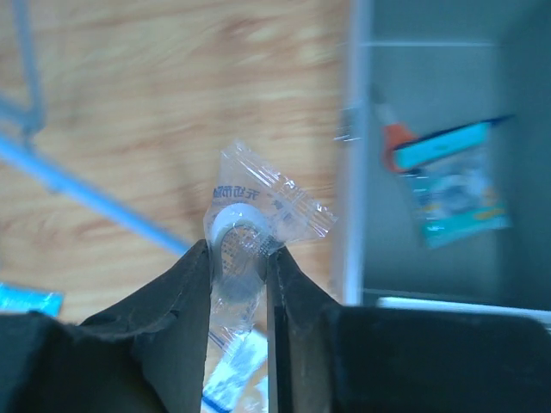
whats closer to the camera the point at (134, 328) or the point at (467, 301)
The point at (134, 328)
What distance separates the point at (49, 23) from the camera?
0.392m
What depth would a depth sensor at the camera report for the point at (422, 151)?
0.337m
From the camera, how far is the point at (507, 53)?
0.354m
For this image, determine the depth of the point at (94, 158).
0.372m
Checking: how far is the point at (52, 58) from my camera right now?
0.387m
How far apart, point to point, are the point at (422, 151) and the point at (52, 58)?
0.397m
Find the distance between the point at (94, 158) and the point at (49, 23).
0.169m
